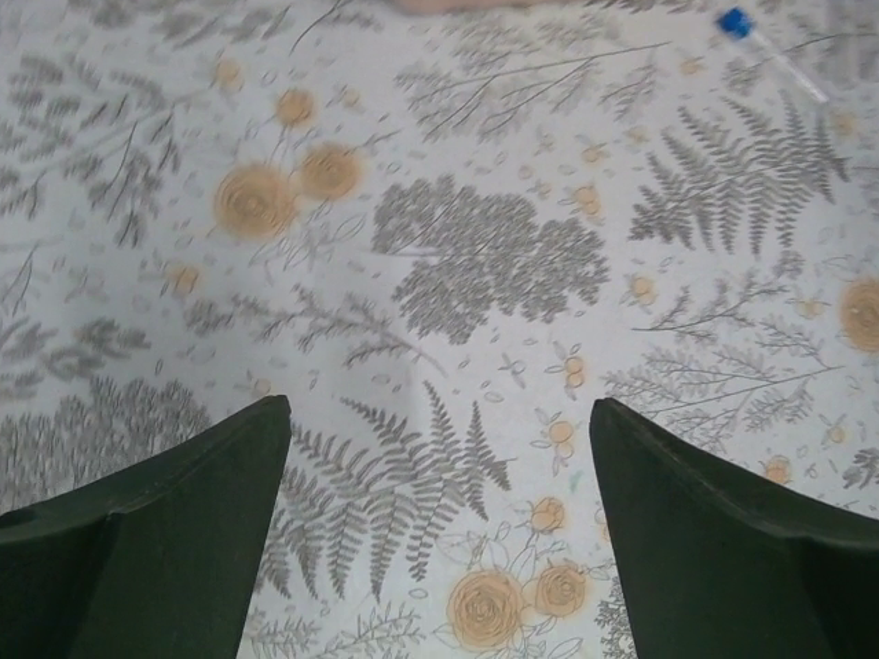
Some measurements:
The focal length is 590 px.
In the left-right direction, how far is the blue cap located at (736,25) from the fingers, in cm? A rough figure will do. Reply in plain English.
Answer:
The arm's lateral step to align the jaws with the blue cap located at (736,25) is 18 cm to the right.
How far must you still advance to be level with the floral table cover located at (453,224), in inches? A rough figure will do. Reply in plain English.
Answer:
Ignoring sideways offset, the floral table cover located at (453,224) is ahead of the fingertips along the tool axis by 7 in.
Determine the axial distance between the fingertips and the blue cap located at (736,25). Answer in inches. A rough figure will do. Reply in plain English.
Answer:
Only counting the approach direction, the blue cap located at (736,25) is forward of the fingertip plane by 11 in.
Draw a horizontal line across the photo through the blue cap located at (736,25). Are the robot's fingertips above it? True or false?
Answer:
False.
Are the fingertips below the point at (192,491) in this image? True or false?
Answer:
False.
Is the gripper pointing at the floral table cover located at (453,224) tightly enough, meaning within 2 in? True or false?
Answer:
false
